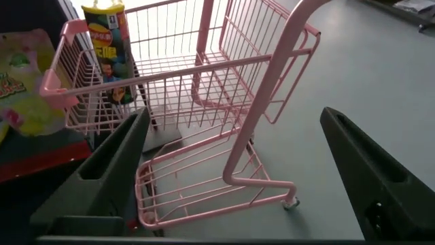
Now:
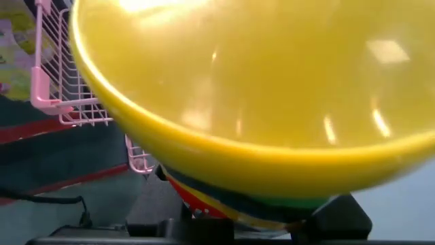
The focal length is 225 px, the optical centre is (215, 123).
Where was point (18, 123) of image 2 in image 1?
[26, 155]
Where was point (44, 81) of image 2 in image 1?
[54, 80]
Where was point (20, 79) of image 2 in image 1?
[36, 108]
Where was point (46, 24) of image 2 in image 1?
[65, 50]
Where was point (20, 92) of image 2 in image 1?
[33, 124]
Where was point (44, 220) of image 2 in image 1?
out of view
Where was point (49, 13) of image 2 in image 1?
[70, 45]
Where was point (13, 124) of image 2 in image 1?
[21, 156]
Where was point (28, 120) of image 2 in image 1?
[37, 151]
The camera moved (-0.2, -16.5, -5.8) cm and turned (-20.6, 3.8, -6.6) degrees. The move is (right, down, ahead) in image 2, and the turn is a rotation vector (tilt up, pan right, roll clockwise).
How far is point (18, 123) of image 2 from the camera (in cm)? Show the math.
Same point in image 1: (26, 155)
Lens distortion: small
Without the rotation = (26, 155) rotated by (20.6, -3.8, 6.6) degrees = (-6, 47)
Parallax in y = 47 − 123 = -76 px
Pixels from centre = 47 − 123 = -76 px
Depth = (focal length × move down − pixels from centre × move ahead) ÷ parallax = (225 × (-16.5) − (-76) × (-5.8)) ÷ (-76) = (-3712.5 − 440.8) ÷ (-76) = -4153.3 ÷ (-76) = 54.6 cm
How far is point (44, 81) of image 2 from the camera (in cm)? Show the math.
Same point in image 1: (54, 80)
Lens distortion: small
Without the rotation = (54, 80) rotated by (20.6, -3.8, 6.6) degrees = (11, -46)
Parallax in y = -46 − 81 = -127 px
Pixels from centre = -46 − 123 = -169 px
Depth = (focal length × move down − pixels from centre × move ahead) ÷ parallax = (225 × (-16.5) − (-169) × (-5.8)) ÷ (-127) = (-3712.5 − 980.2) ÷ (-127) = -4692.7 ÷ (-127) = 37.0 cm
